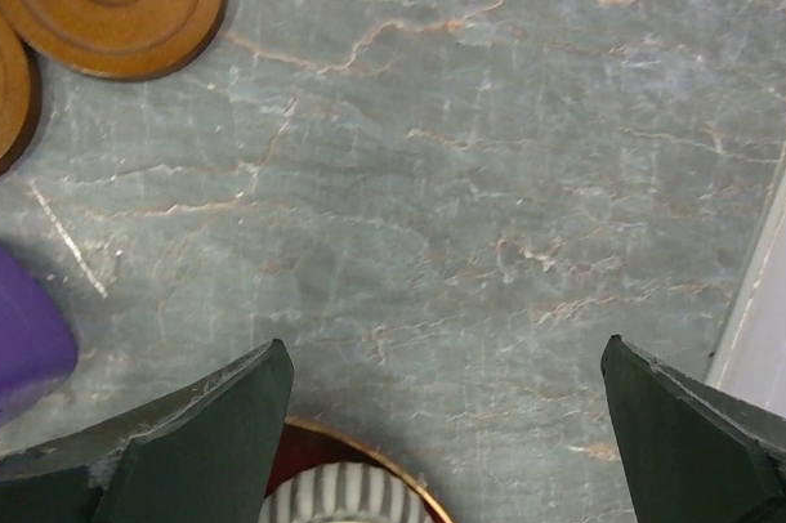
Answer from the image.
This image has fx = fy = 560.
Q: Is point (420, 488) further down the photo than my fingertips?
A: yes
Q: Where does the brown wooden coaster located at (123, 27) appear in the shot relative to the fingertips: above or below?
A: above
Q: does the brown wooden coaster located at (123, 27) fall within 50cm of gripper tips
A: yes
